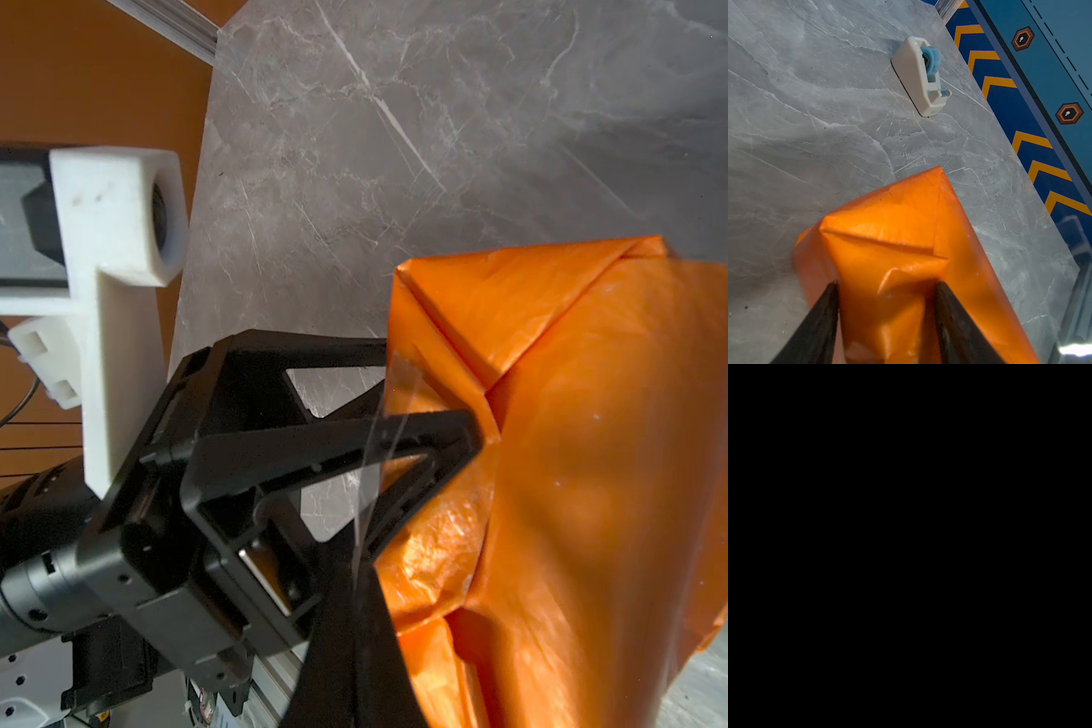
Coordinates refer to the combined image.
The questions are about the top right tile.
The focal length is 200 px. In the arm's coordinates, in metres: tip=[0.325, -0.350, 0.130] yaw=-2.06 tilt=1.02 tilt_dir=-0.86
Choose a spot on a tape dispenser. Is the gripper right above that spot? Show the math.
Tape dispenser: pixel (921, 75)
Going straight down, the gripper lands at: (885, 296)
Gap right in the image ~ 0.113 m
Gap up in the image ~ 0.289 m
Image right, in the arm's axes = (cos(yaw), sin(yaw)) = (cos(-2.06), sin(-2.06)) = (-0.470, -0.883)
Image up, in the arm's axes = (-sin(yaw), cos(yaw)) = (0.883, -0.470)
Move = gap right * image right + gap up * image up = 0.113 * (-0.470, -0.883) + 0.289 * (0.883, -0.470) = (0.202, -0.236) m
Goal = tip + move = (0.325, -0.350) + (0.202, -0.236) = (0.527, -0.586) m
Distance to move = sqrt(0.202**2 + (-0.236)**2) = 0.311 m
Lined up (within 0.02 m)? 0.311 >= 0.02, so no
